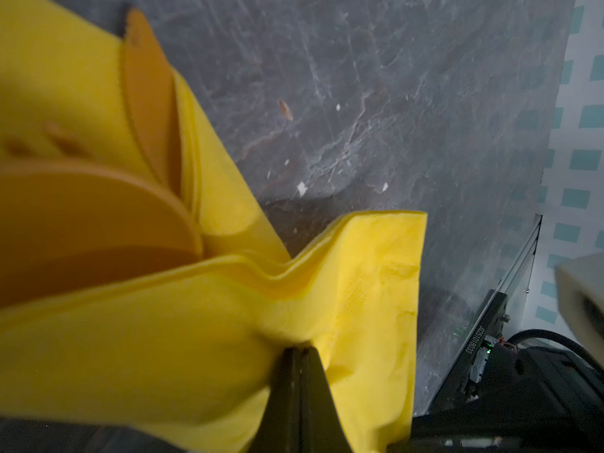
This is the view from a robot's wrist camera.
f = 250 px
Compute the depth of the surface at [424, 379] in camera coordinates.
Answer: 22.3 cm.
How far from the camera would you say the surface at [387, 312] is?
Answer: 11.9 cm.
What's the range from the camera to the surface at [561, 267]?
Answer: 9.5 cm.
